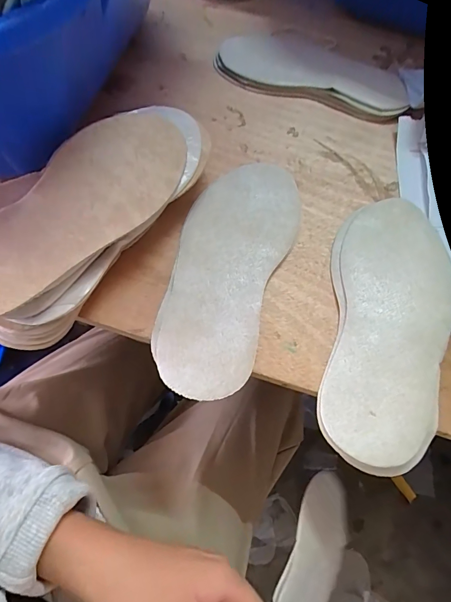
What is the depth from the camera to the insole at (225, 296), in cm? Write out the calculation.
Edges: (261, 163), (185, 397)
Actual size parallel to the image plane ~ 22.4 cm
Apparent size = sqrt((261 - 185)**2 + (397 - 163)**2) = 246 px
Focal length ~ 370 px
Depth = focal length * actual size / apparent size = 370 * 22.4 / 246 = 33.7 cm
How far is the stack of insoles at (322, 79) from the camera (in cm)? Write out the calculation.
Edges: (217, 52), (409, 100)
Actual size parallel to the image plane ~ 24.5 cm
Apparent size = sqrt((409 - 217)**2 + (100 - 52)**2) = 198 px
Depth = focal length * actual size / apparent size = 370 * 24.5 / 198 = 45.8 cm
